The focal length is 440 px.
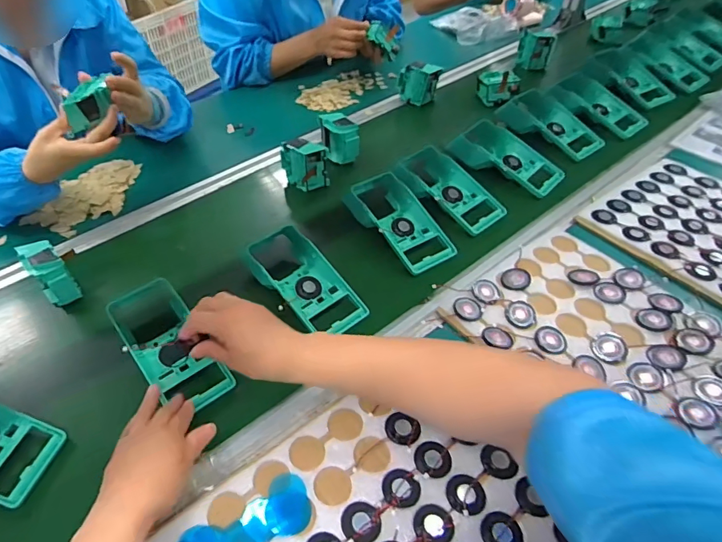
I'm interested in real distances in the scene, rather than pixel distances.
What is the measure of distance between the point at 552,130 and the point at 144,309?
78.3 cm

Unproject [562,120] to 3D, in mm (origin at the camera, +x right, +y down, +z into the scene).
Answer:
(381, -289, 921)

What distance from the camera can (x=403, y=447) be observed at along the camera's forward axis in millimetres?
427

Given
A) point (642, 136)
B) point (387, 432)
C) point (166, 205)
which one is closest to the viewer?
point (387, 432)

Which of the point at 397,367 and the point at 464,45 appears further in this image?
the point at 464,45

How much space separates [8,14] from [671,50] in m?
1.340

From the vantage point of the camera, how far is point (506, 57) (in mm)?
1243

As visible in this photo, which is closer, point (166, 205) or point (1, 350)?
point (1, 350)

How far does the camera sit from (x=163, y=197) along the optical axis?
0.754 m

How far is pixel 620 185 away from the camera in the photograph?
2.592ft

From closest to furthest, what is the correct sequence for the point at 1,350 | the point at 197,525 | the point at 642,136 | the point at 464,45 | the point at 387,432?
the point at 197,525
the point at 387,432
the point at 1,350
the point at 642,136
the point at 464,45

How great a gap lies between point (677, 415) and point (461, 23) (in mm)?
1186

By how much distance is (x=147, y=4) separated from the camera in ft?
6.841

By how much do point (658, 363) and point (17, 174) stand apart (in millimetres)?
853

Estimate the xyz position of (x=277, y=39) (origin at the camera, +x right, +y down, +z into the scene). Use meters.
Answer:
(-0.204, -0.546, 1.064)

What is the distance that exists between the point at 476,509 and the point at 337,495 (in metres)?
0.122

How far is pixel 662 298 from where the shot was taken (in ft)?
1.974

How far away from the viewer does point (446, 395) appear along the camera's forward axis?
1.241ft

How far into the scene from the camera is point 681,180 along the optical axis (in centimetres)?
79.5

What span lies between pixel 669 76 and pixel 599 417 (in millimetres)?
1011

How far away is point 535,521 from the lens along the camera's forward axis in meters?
0.390

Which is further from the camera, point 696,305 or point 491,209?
point 491,209

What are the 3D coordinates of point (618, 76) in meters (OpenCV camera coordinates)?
(0.547, -0.417, 1.047)
